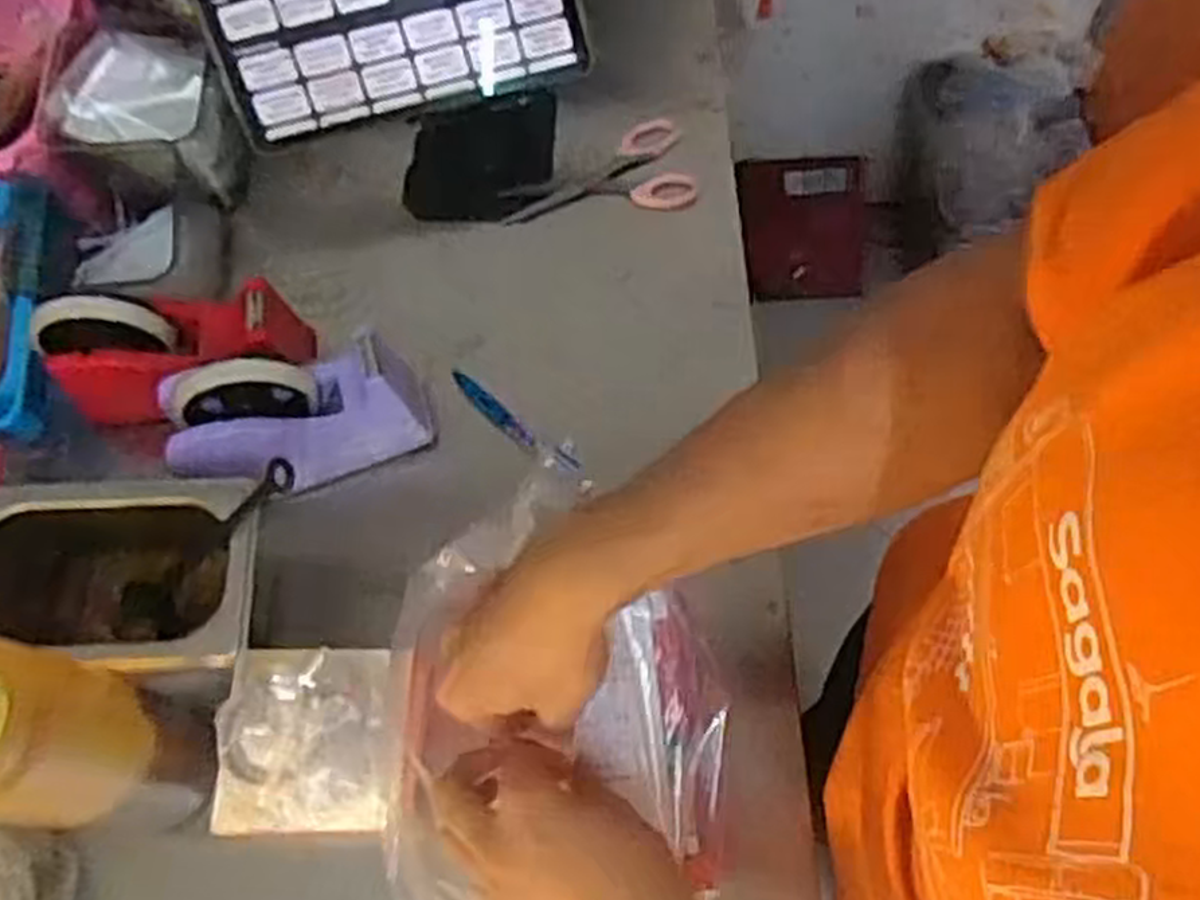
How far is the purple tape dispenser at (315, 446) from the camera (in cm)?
70.3
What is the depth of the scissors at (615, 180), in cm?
83.9
